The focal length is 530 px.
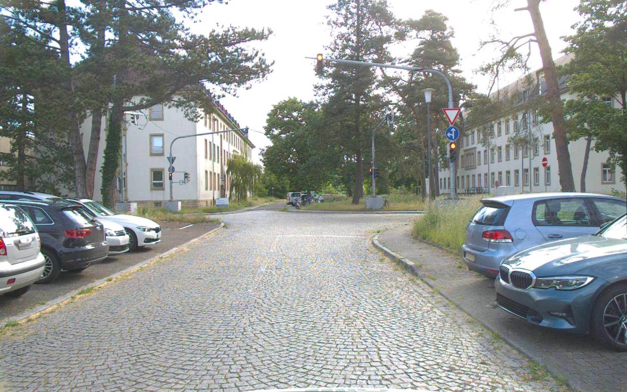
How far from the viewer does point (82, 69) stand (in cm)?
2281

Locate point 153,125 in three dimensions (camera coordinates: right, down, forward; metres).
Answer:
(-17.31, -6.70, 55.44)

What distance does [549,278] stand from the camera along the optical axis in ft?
17.9

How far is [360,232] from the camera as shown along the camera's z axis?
21.4 m

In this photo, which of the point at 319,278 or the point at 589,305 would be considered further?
the point at 319,278

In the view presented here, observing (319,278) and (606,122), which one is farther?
(606,122)

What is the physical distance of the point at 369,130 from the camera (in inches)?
1948

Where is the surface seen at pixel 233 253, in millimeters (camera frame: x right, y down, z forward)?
(-2273, 1543, 14152)

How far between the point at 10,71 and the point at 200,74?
304 inches

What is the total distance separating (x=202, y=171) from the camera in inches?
2310

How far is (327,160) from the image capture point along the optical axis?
48.7m

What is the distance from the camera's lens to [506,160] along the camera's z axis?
245ft

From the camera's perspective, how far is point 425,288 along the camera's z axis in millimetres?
8932

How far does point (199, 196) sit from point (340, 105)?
18389 millimetres

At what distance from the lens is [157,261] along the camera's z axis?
13615mm

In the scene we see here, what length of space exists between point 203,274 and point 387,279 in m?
3.61

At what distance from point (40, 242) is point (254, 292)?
3.37 m

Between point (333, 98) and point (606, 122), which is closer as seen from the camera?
point (606, 122)

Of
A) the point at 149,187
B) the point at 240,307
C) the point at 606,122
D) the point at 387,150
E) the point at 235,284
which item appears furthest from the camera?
the point at 149,187

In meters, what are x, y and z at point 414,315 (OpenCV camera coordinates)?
(1.24, 1.50, 6.81)

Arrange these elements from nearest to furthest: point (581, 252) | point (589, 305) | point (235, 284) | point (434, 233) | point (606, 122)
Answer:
1. point (589, 305)
2. point (581, 252)
3. point (235, 284)
4. point (434, 233)
5. point (606, 122)

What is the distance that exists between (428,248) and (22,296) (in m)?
9.28

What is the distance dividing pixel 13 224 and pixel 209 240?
11.2m
